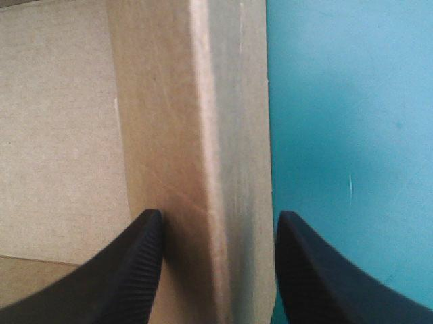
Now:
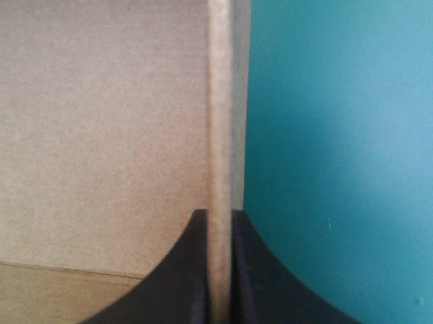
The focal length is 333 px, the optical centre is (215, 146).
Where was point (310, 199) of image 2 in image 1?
[320, 147]
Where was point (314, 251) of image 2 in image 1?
[324, 222]
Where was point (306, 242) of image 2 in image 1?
[311, 210]
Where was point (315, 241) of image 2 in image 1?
[325, 209]
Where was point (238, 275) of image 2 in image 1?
on the gripper
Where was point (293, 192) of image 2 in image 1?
[294, 136]
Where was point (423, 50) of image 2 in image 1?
out of view
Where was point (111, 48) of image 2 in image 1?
out of view
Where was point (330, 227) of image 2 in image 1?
[350, 188]
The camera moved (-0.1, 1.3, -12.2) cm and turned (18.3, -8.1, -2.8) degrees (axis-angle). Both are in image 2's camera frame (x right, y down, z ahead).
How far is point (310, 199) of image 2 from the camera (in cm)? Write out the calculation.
Same point in image 1: (320, 147)
Lens distortion: small
With the camera's turn undone = (320, 147) rotated by (-18.3, 8.1, 2.8) degrees = (380, 268)
Disparity in x = 380 − 310 = 70 px
Pixels from centre = 380 − 215 = 165 px
Depth = (focal length × move right − pixels from centre × move ahead) ÷ disparity = (333 × (-0.1) − 165 × (-12.2)) ÷ 70 = (-33.3 − (-2013)) ÷ 70 = 1979.7 ÷ 70 = 28.3 cm
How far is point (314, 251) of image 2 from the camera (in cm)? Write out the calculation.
Same point in image 1: (324, 222)
Lens distortion: small
With the camera's turn undone = (324, 222) rotated by (-18.3, 8.1, 2.8) degrees = (393, 365)
Disparity in y = 365 − 251 = 114 px
Pixels from centre = 365 − 146 = 219 px
Depth = (focal length × move down − pixels from centre × move ahead) ÷ disparity = (333 × 1.3 − 219 × (-12.2)) ÷ 114 = (432.9 − (-2671.8)) ÷ 114 = 3104.7 ÷ 114 = 27.2 cm
